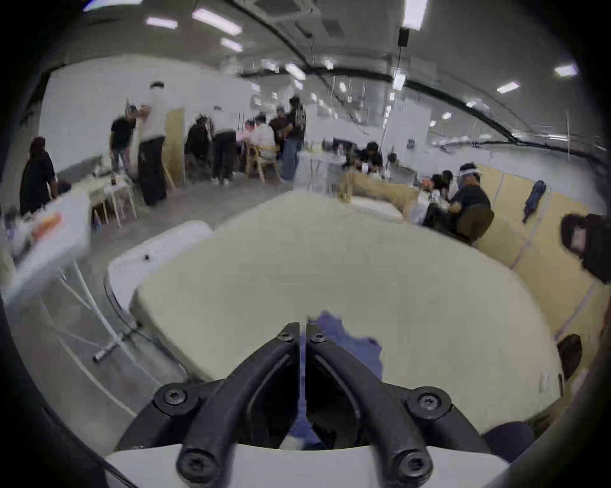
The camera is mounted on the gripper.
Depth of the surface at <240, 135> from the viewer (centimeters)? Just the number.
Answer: 301.2
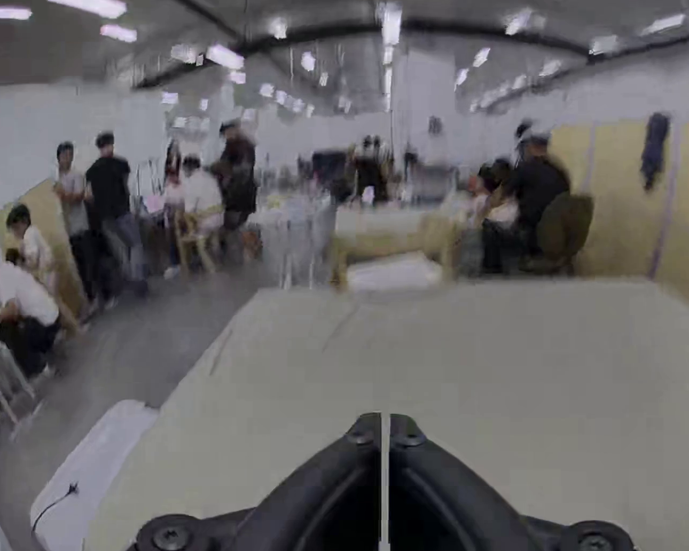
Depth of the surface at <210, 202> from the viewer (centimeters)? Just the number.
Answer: 303.7
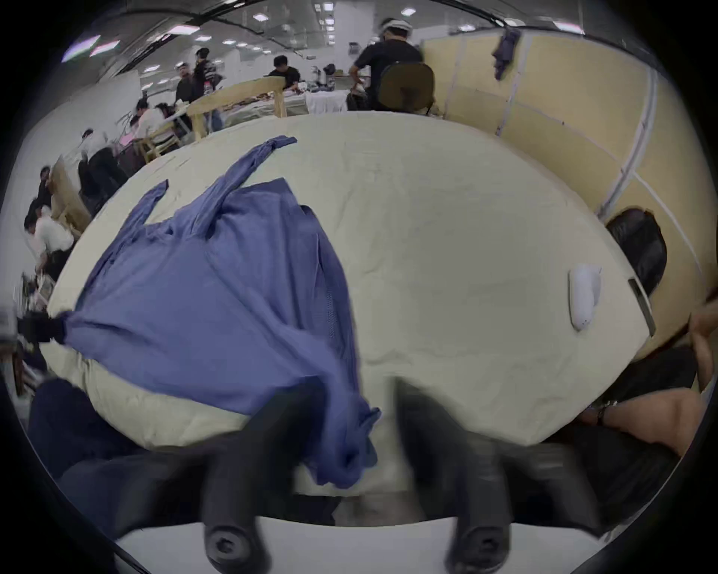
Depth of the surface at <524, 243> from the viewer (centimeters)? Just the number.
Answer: 25.8
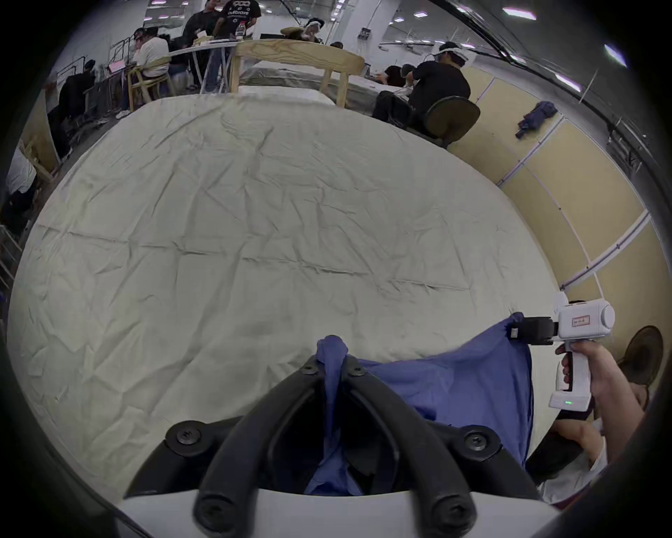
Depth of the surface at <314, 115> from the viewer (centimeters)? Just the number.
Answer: 48.1
